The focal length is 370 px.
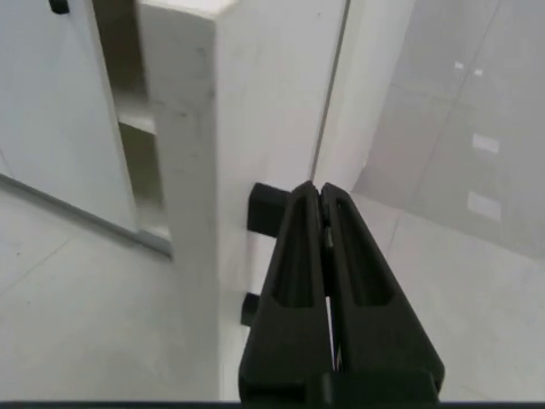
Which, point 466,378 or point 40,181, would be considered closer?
point 466,378

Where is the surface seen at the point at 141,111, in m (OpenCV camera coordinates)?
(-0.242, -0.173, 0.699)

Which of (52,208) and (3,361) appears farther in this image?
(52,208)

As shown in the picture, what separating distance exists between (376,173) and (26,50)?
0.91 meters

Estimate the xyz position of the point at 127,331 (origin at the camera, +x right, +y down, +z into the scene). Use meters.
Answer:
(-0.311, 0.273, 0.813)

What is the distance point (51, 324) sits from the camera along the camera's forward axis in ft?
2.70

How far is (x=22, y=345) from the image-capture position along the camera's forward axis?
2.590ft

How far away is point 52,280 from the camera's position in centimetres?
90.0

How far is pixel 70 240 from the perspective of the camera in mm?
983

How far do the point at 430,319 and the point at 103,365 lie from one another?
2.384 ft

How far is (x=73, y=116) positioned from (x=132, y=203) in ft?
0.69

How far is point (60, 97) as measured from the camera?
0.71m

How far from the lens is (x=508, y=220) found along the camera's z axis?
1.04 m

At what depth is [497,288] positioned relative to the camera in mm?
922

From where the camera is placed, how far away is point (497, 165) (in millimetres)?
961

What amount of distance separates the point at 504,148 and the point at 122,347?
1.04 meters

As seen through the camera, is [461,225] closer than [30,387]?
No

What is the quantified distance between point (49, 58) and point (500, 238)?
1.18 m

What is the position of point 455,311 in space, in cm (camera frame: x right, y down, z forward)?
(44.6, 26.1, 86.7)

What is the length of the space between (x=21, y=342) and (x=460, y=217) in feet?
3.86

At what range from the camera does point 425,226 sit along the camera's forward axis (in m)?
1.07
